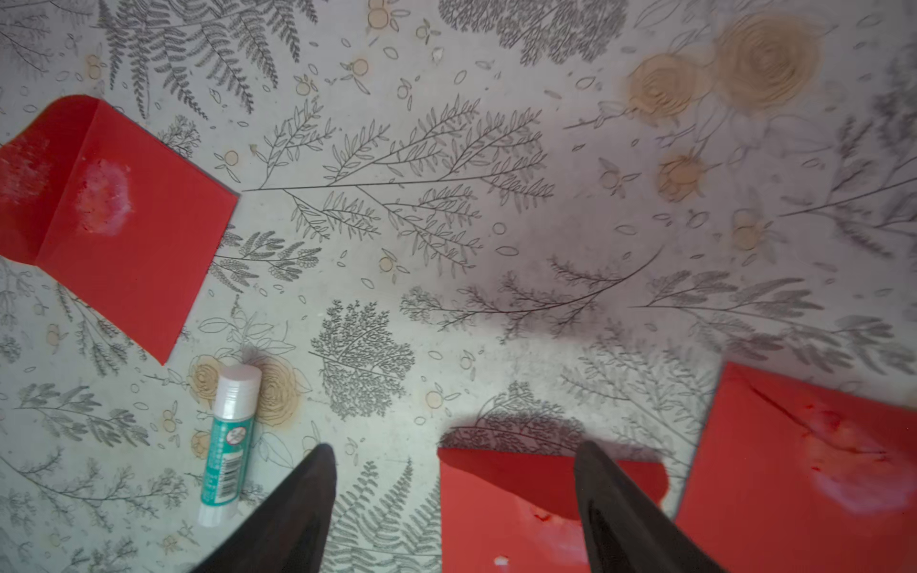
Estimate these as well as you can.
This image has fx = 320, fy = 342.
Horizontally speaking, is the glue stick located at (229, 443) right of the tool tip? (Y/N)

N.

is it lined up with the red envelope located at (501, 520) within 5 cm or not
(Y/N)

N.

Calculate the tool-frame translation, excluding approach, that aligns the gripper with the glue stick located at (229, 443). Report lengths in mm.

It's 125 mm to the left and 66 mm down.

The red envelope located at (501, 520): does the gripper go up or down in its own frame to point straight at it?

Shift down.

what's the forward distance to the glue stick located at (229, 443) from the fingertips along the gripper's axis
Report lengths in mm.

57 mm more.

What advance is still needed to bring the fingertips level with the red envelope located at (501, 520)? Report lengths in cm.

Still 2.7 cm.

